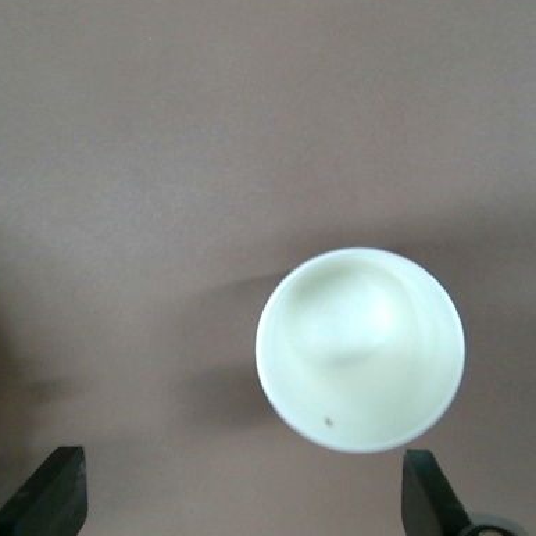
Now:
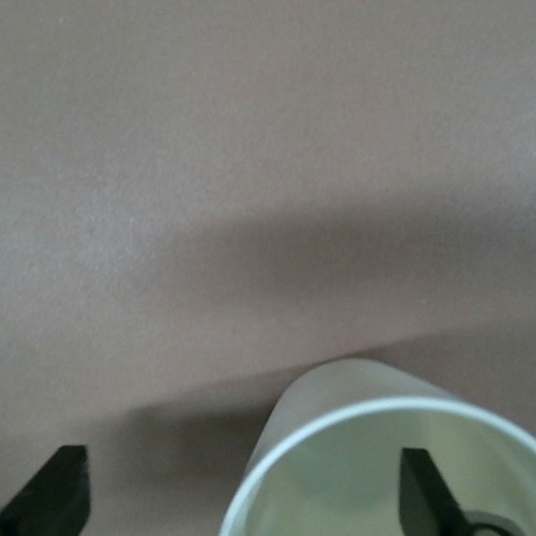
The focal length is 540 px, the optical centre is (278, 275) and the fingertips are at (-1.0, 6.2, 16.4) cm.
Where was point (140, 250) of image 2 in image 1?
[202, 192]
